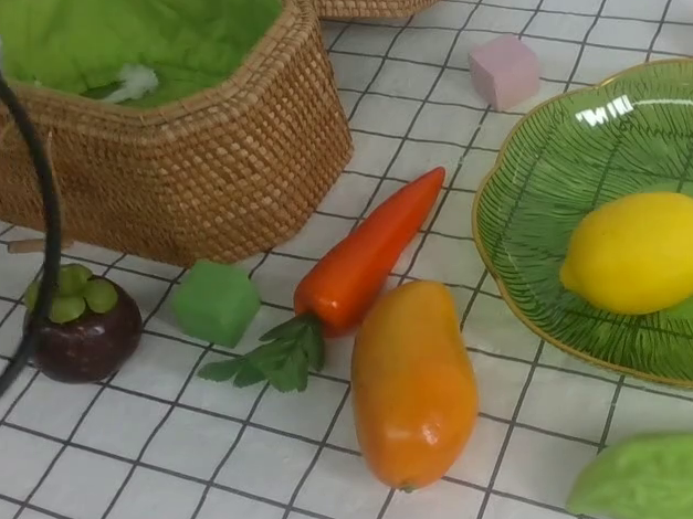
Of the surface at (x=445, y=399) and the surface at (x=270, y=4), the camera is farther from the surface at (x=270, y=4).
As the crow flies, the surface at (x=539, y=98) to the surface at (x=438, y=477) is 31.3 cm.
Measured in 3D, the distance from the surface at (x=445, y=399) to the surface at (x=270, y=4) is 30.0 cm.
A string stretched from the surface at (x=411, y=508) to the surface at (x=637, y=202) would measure 19.9 cm.
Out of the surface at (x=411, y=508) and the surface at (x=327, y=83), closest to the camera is the surface at (x=411, y=508).
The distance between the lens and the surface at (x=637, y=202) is 52.6 cm.
